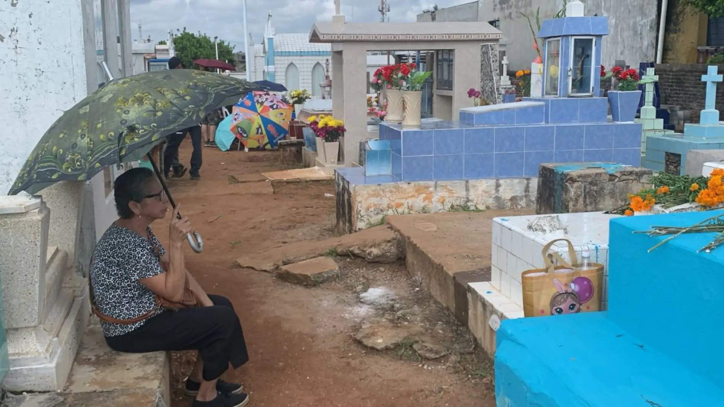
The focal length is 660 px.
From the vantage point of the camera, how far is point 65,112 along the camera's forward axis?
134 inches

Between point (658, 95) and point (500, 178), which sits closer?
point (500, 178)

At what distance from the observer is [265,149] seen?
54.9 feet

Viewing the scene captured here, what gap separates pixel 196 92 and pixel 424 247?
2.78m

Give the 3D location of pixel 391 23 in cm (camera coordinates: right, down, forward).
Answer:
(47, -290, 1066)

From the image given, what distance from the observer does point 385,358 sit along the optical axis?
14.2ft

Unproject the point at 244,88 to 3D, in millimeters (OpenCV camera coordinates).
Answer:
(-663, -646, 3705)

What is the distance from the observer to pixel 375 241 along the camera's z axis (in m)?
6.22

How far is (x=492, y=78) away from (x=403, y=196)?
5.67 meters

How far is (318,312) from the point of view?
5.20m

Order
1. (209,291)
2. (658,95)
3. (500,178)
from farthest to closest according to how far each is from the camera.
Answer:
(658,95), (500,178), (209,291)

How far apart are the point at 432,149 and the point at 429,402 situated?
3774mm

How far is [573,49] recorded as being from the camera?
7.81 metres

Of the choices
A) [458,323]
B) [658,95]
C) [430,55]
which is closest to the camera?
[458,323]

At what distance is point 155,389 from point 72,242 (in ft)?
3.98

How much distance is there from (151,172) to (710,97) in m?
8.29

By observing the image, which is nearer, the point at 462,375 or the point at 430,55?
the point at 462,375

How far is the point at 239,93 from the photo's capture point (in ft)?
12.0

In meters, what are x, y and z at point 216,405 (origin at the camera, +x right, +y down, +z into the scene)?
(-0.79, 1.10, 3.58)

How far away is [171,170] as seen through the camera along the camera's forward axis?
12.8 m

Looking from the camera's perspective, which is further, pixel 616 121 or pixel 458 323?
pixel 616 121

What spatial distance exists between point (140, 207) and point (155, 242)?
0.36m

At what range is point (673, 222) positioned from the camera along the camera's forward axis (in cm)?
261
